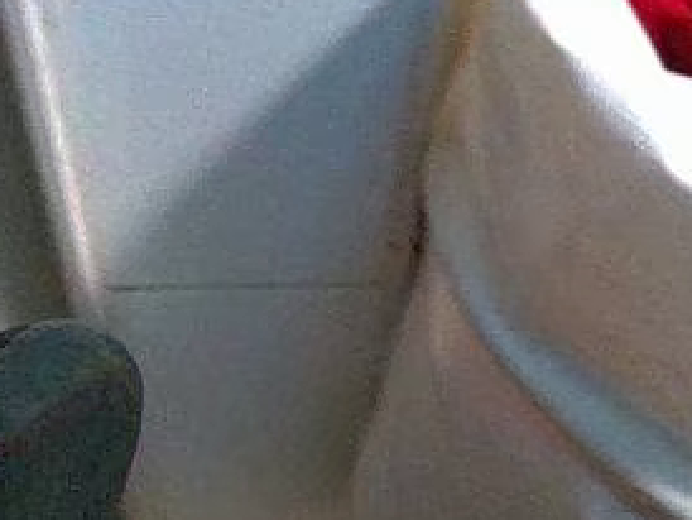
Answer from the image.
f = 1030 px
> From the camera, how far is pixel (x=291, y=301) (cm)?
44.2
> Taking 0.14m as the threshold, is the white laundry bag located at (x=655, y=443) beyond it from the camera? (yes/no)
Yes
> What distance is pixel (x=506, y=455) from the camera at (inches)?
13.3
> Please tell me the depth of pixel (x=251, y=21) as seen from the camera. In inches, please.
13.2
